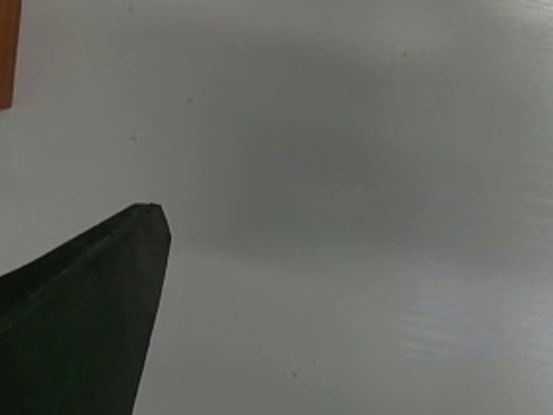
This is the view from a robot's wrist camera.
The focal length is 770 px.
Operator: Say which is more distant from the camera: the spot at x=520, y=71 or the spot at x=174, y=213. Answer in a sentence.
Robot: The spot at x=174, y=213 is more distant.
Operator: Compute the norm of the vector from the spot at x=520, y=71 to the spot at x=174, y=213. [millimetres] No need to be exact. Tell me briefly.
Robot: Estimated: 145 millimetres.
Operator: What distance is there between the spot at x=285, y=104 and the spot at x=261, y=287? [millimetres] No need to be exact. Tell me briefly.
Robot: ~74 millimetres
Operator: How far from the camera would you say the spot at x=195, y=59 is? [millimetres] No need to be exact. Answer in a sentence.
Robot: The spot at x=195, y=59 sits about 292 millimetres away.
